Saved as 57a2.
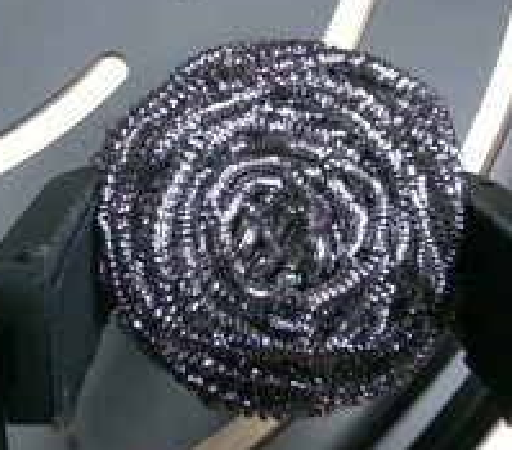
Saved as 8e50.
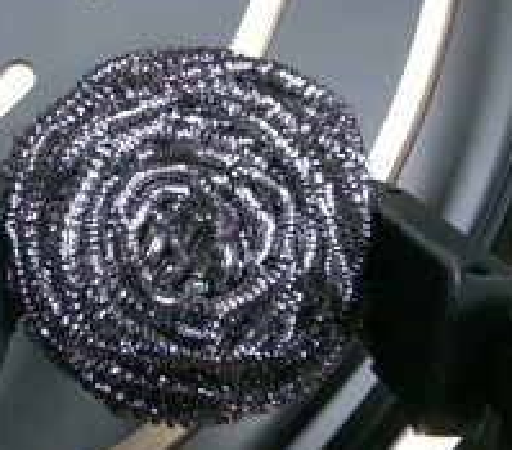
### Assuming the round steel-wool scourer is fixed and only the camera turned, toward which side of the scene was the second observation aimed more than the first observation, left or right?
right

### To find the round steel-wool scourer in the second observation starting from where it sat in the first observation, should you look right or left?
left

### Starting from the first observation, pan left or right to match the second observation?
right

